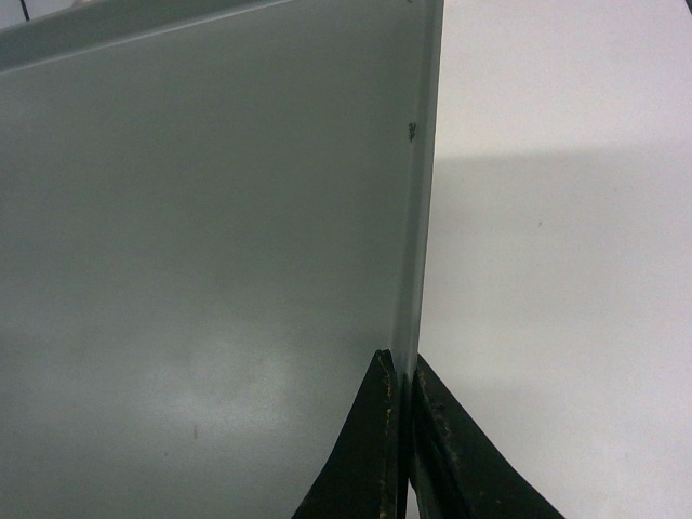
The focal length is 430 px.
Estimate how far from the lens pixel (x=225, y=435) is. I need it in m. 0.117m
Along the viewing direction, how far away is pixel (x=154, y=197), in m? 0.163m
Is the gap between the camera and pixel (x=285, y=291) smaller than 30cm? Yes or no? yes
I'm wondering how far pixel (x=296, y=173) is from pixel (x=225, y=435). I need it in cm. 8.3cm
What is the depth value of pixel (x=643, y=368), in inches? 8.7in
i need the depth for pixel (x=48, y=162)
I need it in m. 0.196m
